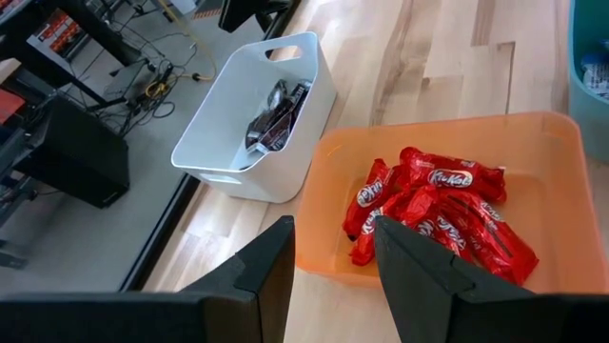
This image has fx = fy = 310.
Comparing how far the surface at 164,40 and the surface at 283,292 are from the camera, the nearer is the surface at 283,292.
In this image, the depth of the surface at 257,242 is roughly 8.2cm.
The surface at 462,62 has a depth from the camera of 33.9cm.
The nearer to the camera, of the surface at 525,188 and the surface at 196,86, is the surface at 525,188.
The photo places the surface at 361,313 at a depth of 25.0cm.
